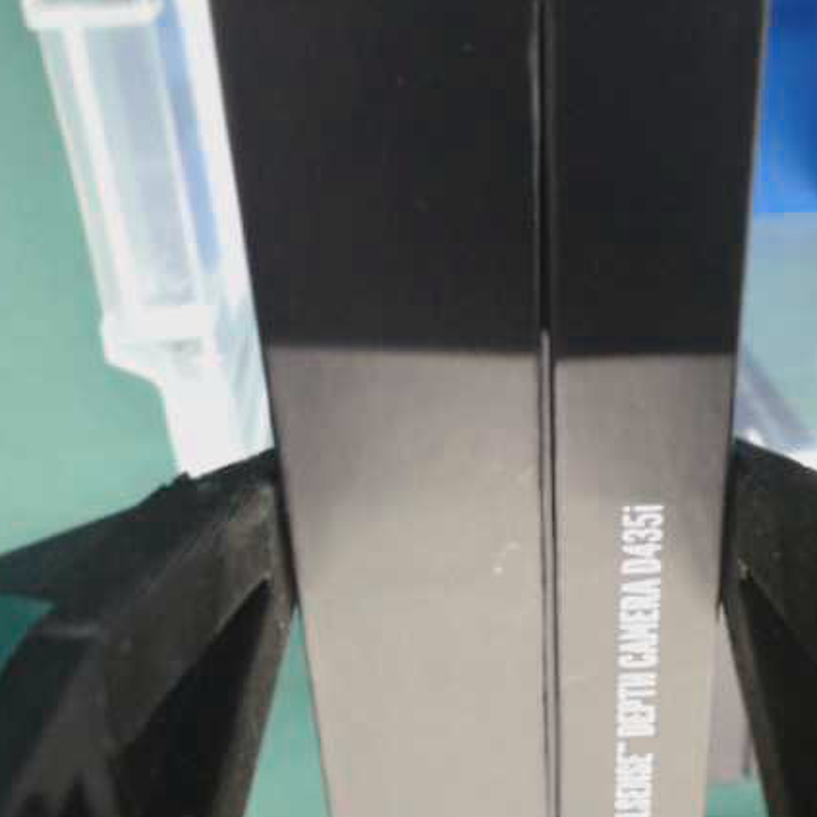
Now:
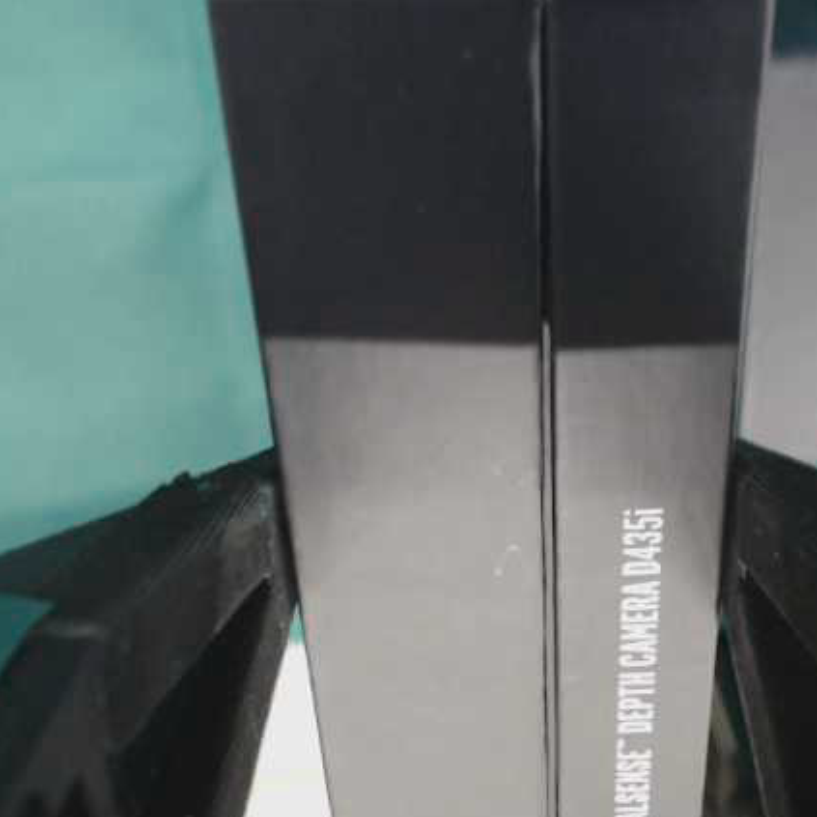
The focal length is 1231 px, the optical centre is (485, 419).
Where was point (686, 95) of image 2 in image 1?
moved
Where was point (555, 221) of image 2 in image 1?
moved
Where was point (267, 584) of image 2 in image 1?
on the gripper
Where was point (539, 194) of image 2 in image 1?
moved
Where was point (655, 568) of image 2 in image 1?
moved
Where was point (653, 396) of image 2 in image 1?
moved
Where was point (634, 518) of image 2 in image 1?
moved
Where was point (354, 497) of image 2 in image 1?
moved
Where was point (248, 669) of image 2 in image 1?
on the gripper
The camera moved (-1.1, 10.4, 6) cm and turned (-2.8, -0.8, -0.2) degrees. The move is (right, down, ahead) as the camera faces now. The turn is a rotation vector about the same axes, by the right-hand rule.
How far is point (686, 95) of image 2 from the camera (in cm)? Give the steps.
In image 1: it moved, so can't triangulate
Estimated depth ≈ 12.3 cm
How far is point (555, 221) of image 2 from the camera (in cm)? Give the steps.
In image 1: it moved, so can't triangulate
Estimated depth ≈ 13.0 cm
